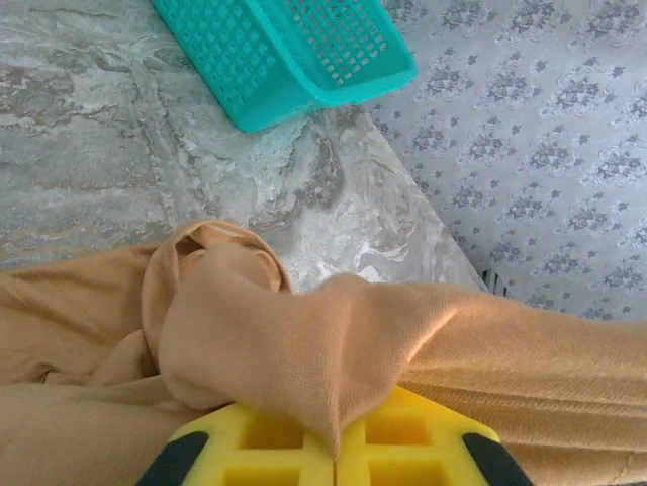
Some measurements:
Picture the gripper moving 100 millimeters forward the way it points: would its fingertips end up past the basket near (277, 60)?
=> No.
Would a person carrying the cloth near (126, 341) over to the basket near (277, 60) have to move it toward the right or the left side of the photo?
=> Right.
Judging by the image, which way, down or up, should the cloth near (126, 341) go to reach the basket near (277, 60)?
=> Up.
